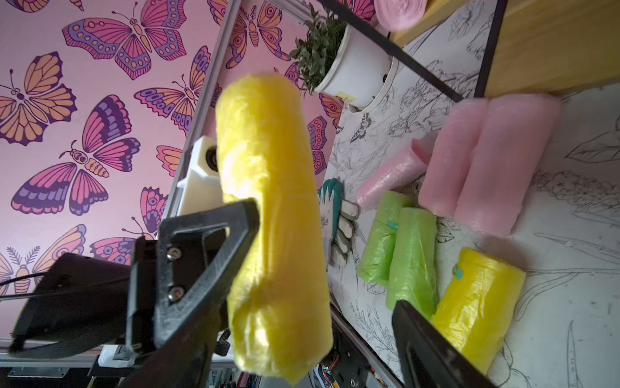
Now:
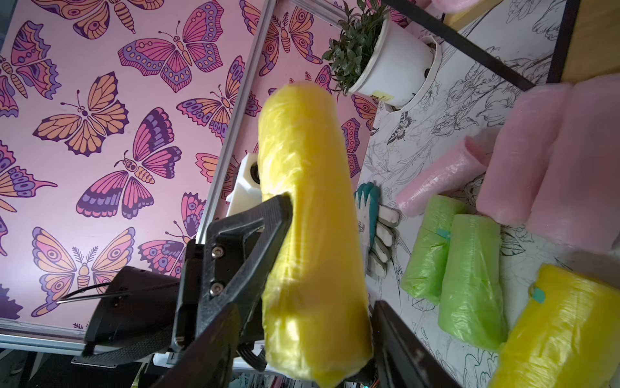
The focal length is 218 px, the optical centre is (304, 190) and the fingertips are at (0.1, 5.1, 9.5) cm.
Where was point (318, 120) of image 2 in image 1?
[285, 120]
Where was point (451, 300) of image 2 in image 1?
[395, 282]
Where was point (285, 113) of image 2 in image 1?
[249, 108]
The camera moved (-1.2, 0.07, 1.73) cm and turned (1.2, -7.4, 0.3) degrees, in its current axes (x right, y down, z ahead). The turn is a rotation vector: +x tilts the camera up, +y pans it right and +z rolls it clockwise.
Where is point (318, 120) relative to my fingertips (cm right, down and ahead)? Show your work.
In image 1: (285, 120)
Lens distortion: small
Corrected for the turn = (285, 120) rotated by (-1.2, 7.4, -0.3) degrees = (313, 125)
Shift in x = 313 - 318 = -5 px, too small to triangulate
Depth: about 11.6 cm
Right of the camera: about 0.8 cm
Down from the camera: about -3.5 cm
From the fingertips = (right, down, depth) - fingertips = (0.8, -3.5, 11.6) - (0.1, 5.1, 9.5) = (0.7, -8.6, 2.1) cm
If I closed now, would that point be between the fingertips? no
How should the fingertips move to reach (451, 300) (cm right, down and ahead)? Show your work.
In image 1: (395, 282)
Lens distortion: small
Corrected for the turn = (395, 282) rotated by (-1.2, 7.4, -0.3) degrees = (432, 293)
Shift in x = 432 - 451 = -19 px
Pixels from centre = 432 - 304 = 128 px
Depth = (focal length * move right - pixels from centre * move ahead) / shift = (218 * (-1.2) - 128 * 1.73) / (-19) = (-261.6 - 221.44) / (-19) = -483.04 / (-19) = 25.4 cm
Right of the camera: about 17.2 cm
Down from the camera: about 11.9 cm
From the fingertips = (right, down, depth) - fingertips = (17.2, 11.9, 25.4) - (0.1, 5.1, 9.5) = (17.1, 6.8, 15.9) cm
If I closed now, would that point be between the fingertips? no
